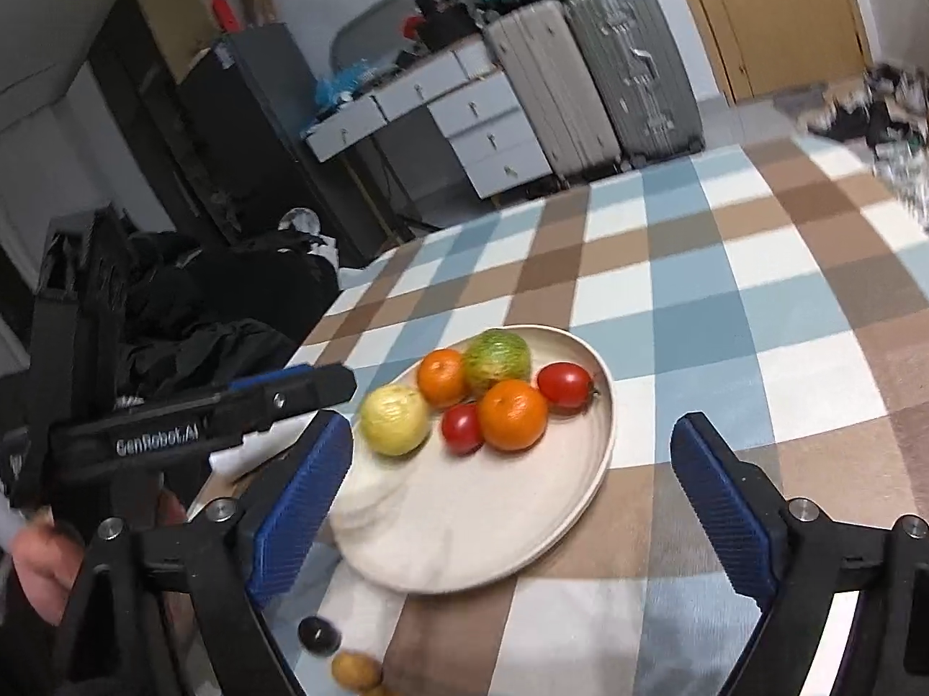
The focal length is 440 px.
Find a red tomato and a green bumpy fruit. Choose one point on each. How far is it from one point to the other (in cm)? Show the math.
Red tomato: pixel (461, 430), depth ≈ 29.5 cm
Green bumpy fruit: pixel (497, 355), depth ≈ 31.1 cm
Gap in the image plane ≈ 5.6 cm
Depth gap = 31.1 − 29.5 = 1.6 cm
Straight-line distance = √(gap in the image plane² + depth gap²) = √(5.6² + 1.6²) = 5.8 cm
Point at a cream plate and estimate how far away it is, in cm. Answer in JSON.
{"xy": [428, 521], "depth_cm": 27.1}
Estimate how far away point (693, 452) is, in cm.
9.9
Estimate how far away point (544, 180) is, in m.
2.084
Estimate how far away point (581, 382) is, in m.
0.283
